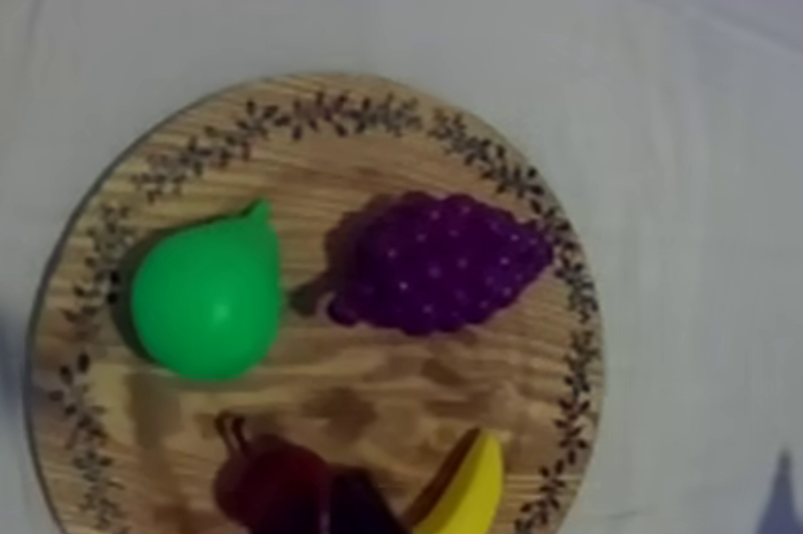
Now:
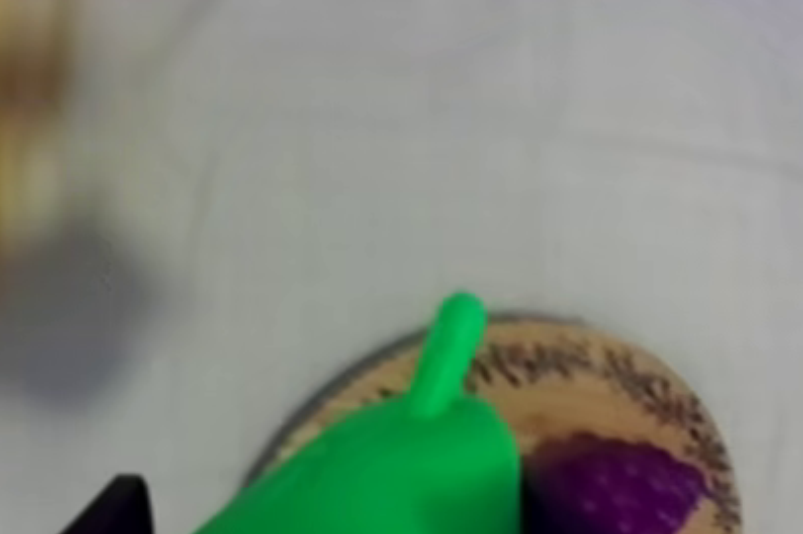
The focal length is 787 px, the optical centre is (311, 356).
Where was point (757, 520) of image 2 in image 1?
[617, 315]
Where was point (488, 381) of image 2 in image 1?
[313, 126]
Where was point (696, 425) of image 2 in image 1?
[536, 197]
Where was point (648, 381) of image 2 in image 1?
[481, 145]
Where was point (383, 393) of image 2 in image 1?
[208, 130]
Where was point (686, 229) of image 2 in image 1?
[514, 19]
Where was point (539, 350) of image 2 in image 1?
[363, 102]
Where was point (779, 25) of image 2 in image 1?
out of view
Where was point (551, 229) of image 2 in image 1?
[375, 2]
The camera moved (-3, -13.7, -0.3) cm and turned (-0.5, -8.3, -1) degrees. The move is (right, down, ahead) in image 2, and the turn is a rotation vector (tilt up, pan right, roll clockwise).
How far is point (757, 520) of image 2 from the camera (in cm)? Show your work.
In image 1: (617, 315)
Lens distortion: too large to triangulate
Depth by eye ≈ 45.5 cm
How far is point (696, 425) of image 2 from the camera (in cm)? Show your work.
In image 1: (536, 197)
Lens distortion: too large to triangulate
Depth by eye ≈ 42.6 cm
